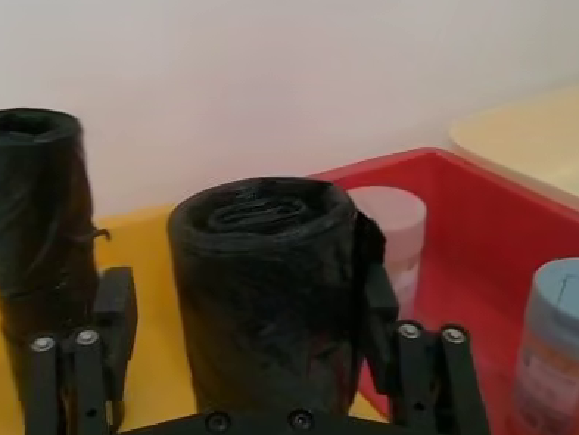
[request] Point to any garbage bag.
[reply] <265, 304>
